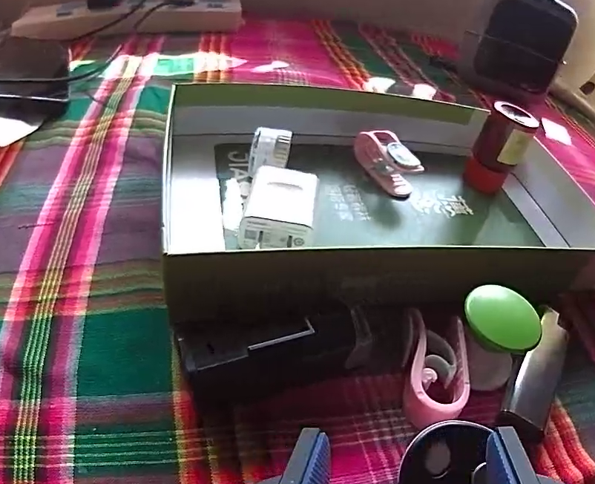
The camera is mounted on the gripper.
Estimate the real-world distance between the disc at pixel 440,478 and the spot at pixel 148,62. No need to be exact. Straight-line distance, the disc at pixel 440,478 to the spot at pixel 148,62: 15 inches.
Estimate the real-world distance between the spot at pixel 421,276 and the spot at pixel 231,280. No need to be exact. Straight-line distance, the spot at pixel 421,276 to the spot at pixel 231,280: 3 inches.
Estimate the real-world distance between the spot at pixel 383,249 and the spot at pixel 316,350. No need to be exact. Straight-line distance, the spot at pixel 383,249 to the spot at pixel 316,350: 2 inches.
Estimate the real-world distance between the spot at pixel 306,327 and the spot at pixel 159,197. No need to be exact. Straight-line distance, the spot at pixel 306,327 to the spot at pixel 159,197: 5 inches.
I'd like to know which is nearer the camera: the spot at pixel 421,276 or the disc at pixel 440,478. Of the two, the spot at pixel 421,276 and the disc at pixel 440,478, the one nearest the camera is the disc at pixel 440,478.
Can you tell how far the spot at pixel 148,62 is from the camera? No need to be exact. From the lens, the spot at pixel 148,62 is about 14 inches away.
